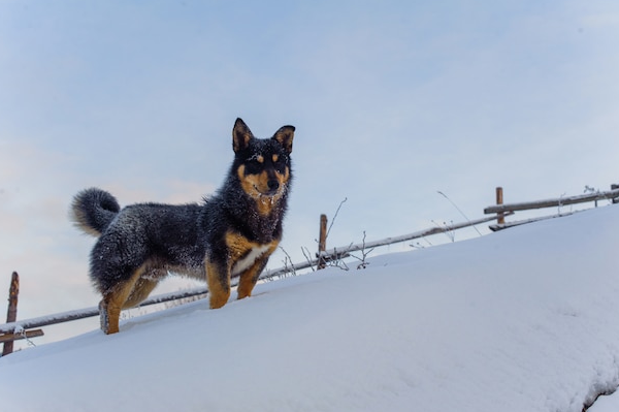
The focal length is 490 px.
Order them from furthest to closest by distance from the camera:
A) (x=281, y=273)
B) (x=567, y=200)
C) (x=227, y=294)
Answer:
1. (x=567, y=200)
2. (x=281, y=273)
3. (x=227, y=294)

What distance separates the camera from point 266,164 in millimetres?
4198

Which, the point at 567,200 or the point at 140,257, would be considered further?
the point at 567,200

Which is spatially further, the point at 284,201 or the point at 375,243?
the point at 375,243

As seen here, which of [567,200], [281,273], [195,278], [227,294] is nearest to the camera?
[227,294]

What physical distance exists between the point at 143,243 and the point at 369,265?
232cm

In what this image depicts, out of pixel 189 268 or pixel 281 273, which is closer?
pixel 189 268

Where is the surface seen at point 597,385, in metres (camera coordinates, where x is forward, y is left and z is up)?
(2.49, -1.48, -0.92)

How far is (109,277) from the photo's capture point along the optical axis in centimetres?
452

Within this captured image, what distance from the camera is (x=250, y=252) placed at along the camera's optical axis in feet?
14.2

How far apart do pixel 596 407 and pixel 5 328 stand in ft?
30.5

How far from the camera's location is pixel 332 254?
8666 mm

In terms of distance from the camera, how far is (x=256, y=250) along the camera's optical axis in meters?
4.33

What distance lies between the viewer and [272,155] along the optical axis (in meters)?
4.26

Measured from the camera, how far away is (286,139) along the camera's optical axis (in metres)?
4.51

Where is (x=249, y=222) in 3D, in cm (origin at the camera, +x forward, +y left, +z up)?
(425, 53, -14)

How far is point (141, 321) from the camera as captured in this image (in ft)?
15.7

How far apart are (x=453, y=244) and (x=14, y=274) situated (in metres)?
8.82

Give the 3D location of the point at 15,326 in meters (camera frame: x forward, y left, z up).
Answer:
(8.66, 5.22, -2.14)

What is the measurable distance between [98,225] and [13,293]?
5829mm

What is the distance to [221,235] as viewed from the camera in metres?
4.20

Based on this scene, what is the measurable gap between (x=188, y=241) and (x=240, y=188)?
812 millimetres

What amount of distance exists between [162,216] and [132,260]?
0.54 metres
